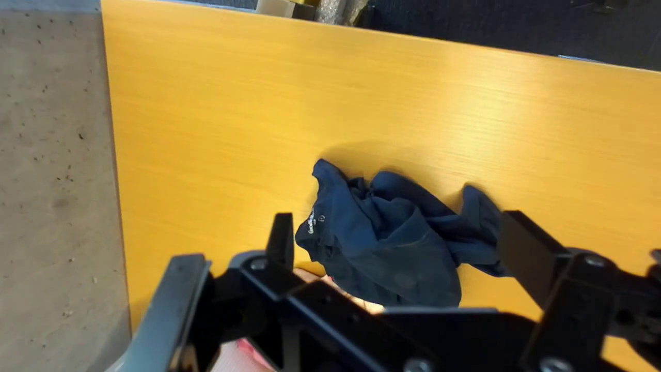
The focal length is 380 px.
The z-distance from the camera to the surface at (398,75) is 0.485 m.
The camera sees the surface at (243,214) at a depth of 0.625 m.
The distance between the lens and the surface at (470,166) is 0.499 m.
